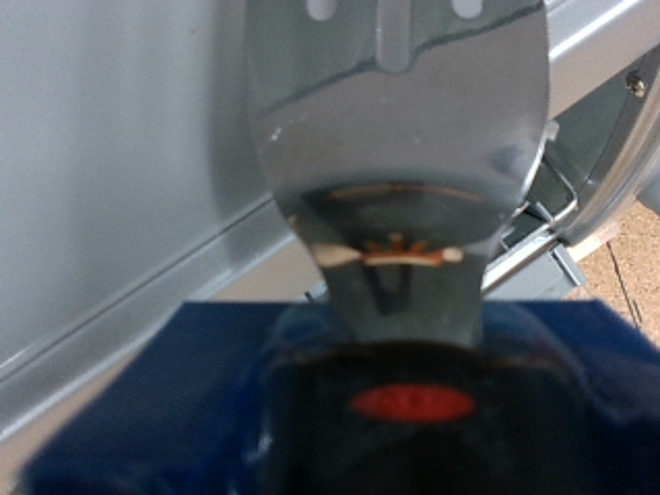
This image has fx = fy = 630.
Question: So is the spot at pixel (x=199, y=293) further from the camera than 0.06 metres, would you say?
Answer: yes

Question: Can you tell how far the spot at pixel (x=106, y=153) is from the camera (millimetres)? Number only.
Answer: 127

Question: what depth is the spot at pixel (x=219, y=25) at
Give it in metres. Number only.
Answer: 0.134

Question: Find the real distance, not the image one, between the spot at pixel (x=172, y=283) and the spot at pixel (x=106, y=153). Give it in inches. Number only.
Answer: 1.2

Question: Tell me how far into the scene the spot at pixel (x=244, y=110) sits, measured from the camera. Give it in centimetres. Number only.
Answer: 13.0

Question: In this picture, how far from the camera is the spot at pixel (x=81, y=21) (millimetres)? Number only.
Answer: 134

